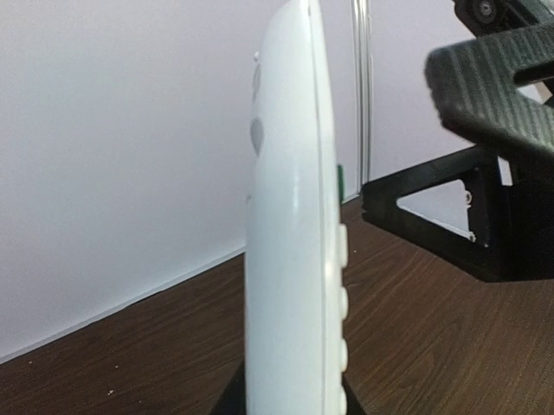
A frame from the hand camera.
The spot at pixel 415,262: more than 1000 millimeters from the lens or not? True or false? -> False
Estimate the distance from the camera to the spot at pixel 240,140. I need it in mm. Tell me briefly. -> Its depth is about 583 millimeters.
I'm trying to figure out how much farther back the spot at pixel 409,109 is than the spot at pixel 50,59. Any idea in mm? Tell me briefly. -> It's 349 millimeters farther away.
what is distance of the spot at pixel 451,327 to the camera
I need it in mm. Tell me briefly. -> Looks like 385 millimeters.
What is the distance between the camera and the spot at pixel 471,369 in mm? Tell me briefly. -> The spot at pixel 471,369 sits about 313 millimeters away.
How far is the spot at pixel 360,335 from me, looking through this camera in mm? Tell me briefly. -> It's about 406 millimeters away.
